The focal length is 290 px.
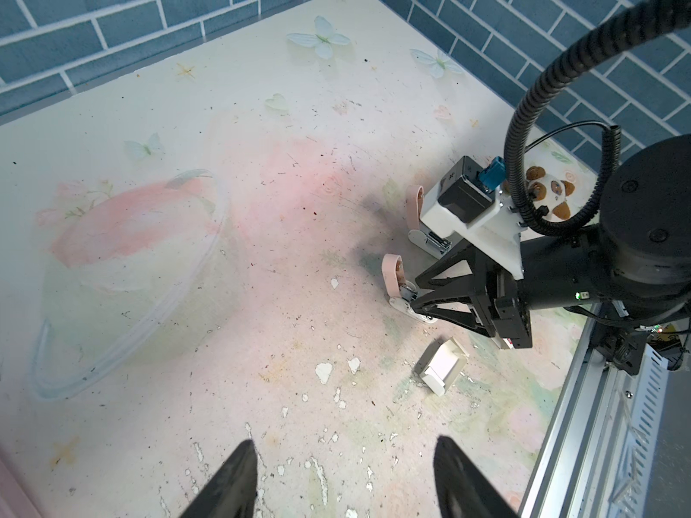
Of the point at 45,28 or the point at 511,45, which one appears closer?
the point at 45,28

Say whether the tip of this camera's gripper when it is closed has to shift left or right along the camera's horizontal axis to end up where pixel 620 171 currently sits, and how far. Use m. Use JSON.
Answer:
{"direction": "right", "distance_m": 0.141}

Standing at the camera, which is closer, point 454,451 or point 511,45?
point 454,451

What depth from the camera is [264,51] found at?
1.675ft

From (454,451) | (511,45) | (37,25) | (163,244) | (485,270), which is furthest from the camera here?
(511,45)

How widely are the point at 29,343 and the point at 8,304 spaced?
4.4cm

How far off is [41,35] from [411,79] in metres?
0.530

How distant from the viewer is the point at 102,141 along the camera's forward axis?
370 mm

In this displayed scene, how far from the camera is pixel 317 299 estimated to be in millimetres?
343

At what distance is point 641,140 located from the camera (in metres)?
0.575

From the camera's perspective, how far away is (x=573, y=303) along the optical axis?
216mm

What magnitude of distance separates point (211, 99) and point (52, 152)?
0.198m

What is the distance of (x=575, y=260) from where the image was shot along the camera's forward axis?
0.685 feet

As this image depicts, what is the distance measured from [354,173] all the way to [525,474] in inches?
16.27

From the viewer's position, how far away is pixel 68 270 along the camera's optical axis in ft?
0.974

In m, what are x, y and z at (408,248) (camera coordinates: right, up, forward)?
(0.087, 0.010, 0.404)

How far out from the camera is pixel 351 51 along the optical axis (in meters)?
0.567

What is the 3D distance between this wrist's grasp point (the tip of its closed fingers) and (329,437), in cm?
22.3

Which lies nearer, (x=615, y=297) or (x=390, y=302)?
(x=615, y=297)

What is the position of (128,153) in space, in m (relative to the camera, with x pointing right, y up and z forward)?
(-0.269, 0.120, 0.371)

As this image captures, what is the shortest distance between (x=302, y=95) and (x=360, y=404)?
1.441ft

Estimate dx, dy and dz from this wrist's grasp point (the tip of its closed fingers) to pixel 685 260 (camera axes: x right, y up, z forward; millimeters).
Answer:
(149, 58, 38)

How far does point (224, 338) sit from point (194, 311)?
0.042 m

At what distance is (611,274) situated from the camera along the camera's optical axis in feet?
0.586

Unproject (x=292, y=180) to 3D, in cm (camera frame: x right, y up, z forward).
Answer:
(-7.4, 9.8, 40.9)

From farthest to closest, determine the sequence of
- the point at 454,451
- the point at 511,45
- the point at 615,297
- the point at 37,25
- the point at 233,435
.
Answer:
the point at 511,45, the point at 37,25, the point at 233,435, the point at 615,297, the point at 454,451

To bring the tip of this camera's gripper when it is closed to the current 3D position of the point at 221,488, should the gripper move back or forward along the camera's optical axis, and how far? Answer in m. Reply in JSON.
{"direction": "back", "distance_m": 0.022}
